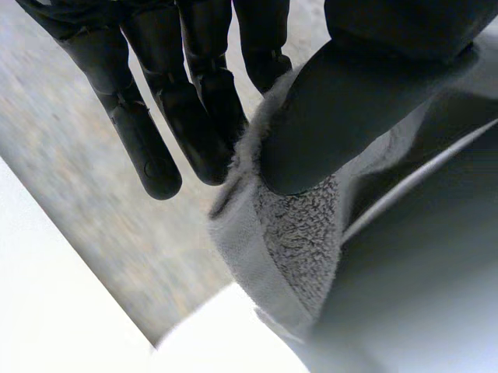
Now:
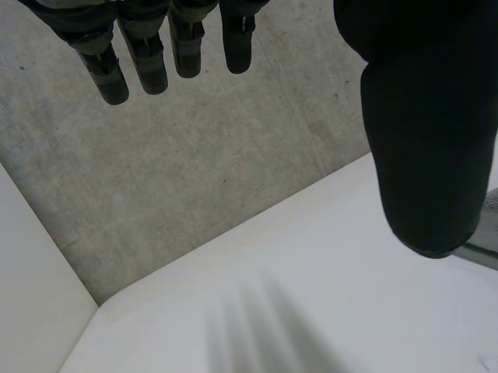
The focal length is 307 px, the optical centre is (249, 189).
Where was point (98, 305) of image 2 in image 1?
[153, 346]
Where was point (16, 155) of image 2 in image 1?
[58, 201]
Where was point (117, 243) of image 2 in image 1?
[165, 277]
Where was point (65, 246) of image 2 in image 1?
[114, 288]
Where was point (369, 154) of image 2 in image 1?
hidden
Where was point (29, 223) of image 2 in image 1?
[78, 268]
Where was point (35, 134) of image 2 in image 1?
[73, 178]
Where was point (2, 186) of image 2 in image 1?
[49, 233]
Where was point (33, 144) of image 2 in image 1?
[73, 188]
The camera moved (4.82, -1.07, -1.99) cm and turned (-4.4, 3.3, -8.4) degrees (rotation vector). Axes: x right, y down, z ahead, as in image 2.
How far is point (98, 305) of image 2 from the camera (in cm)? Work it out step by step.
In image 1: (153, 346)
Lens distortion: small
Without the rotation = (153, 346) rotated by (4.4, -3.3, 8.4) degrees = (117, 304)
Disparity in x = 117 - 98 = 19 px
Pixels from centre = 117 - 249 = -132 px
Depth = (focal length · move right - pixels from centre · move ahead) / disparity = (307 · 4.82 - (-132) · (-1.99)) / 19 = (1479.74 - 262.68) / 19 = 1217.06 / 19 = 64.1 cm
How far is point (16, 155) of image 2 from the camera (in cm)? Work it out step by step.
In image 1: (58, 201)
Lens distortion: small
Without the rotation = (58, 201) rotated by (4.4, -3.3, 8.4) degrees = (34, 147)
Disparity in x = 34 - 16 = 18 px
Pixels from centre = 34 - 249 = -215 px
Depth = (focal length · move right - pixels from centre · move ahead) / disparity = (307 · 4.82 - (-215) · (-1.99)) / 18 = (1479.74 - 427.85) / 18 = 1051.89 / 18 = 58.4 cm
